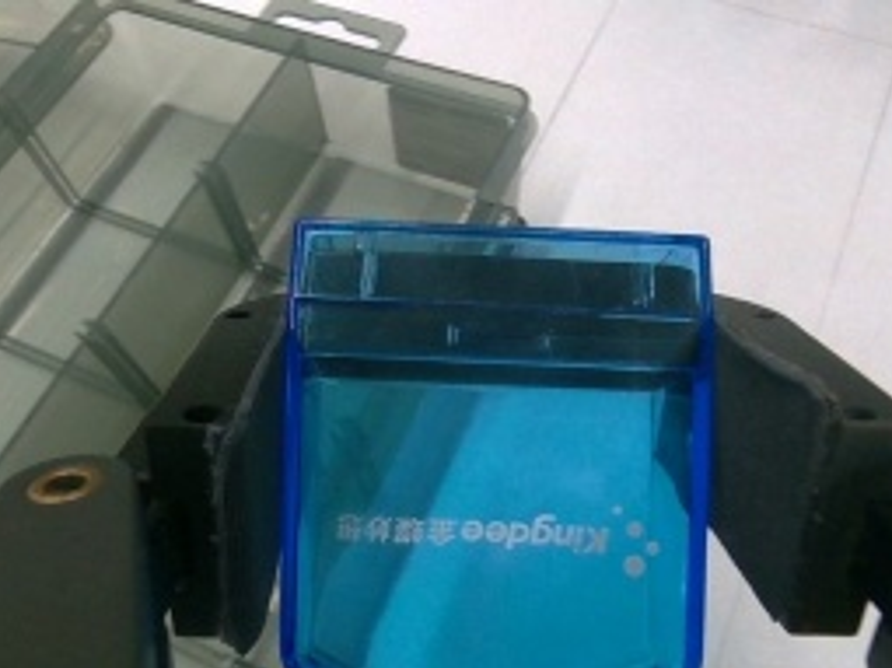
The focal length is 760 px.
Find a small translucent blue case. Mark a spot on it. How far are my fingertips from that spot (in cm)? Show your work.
Where the fingertips would meet: pixel (474, 387), depth ≈ 10.8 cm
Small translucent blue case: pixel (498, 347), depth ≈ 9.8 cm
Ahead = object depth − fingertip depth = 9.8 − 10.8 = -1.0 cm
Right of the fingertips ≈ 0.3 cm
Down from the fingertips ≈ -0.5 cm
Total distance = √(ahead² + right² + down²) = √((-1.0)² + 0.3² + (-0.5)²) = 1.2 cm
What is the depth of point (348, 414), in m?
0.097
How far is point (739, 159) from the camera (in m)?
0.226
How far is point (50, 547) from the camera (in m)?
0.066
